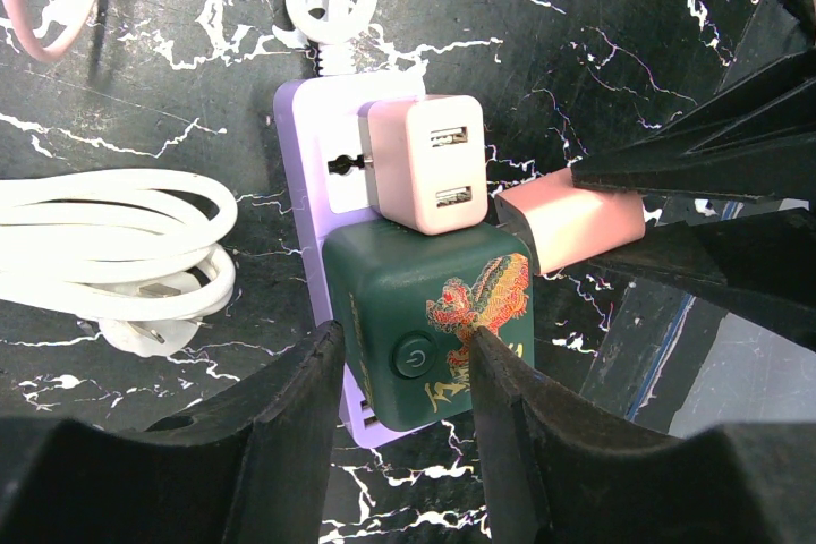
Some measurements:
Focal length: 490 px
If I wanted my jaws lined up with the plug located at (424, 144), how far would I slide sideways in mm? Tell me briefly. Answer: Something like 6mm right.
Could you work out how far sideways the hand has to go to line up with the purple power strip in mm? Tell me briefly. Answer: Looks like 29mm left.
What forward advance puts the fingertips level with the plug located at (424, 144) in mm? Tell me briefly. Answer: About 38mm along the axis.
What's the horizontal offset of the green adapter from the tool tip in this view in mm? Tell me briefly. Answer: For the green adapter: 6mm right.
